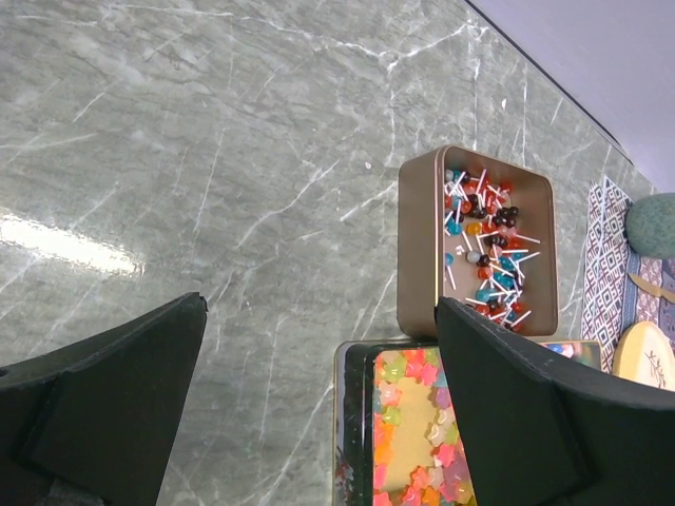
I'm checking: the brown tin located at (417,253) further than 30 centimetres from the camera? yes
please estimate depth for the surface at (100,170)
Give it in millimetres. roughly 281 millimetres
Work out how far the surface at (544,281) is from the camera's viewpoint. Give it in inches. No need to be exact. roughly 19 inches
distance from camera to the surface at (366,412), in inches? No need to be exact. roughly 13 inches
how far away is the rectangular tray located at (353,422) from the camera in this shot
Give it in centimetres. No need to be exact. roughly 33 centimetres
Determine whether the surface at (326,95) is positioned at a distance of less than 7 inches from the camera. no
